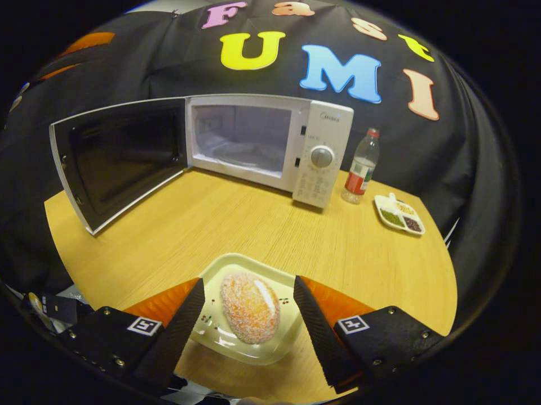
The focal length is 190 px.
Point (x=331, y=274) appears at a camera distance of 250 millimeters.
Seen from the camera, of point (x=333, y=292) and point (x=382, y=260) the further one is point (x=382, y=260).
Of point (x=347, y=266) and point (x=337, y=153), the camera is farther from point (x=337, y=153).
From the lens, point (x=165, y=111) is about 298 millimeters away.
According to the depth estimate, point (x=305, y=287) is 123 millimeters from the camera.
